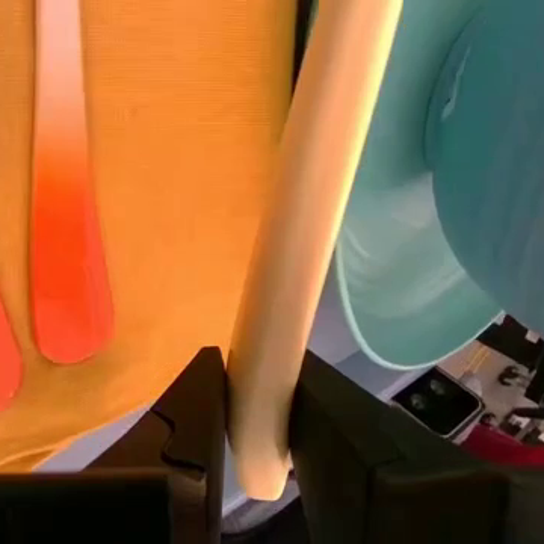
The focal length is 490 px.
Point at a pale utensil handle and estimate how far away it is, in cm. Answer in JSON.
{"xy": [296, 241], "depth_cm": 8.1}
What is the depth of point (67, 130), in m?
0.103
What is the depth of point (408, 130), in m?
0.179
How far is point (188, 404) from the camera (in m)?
0.077
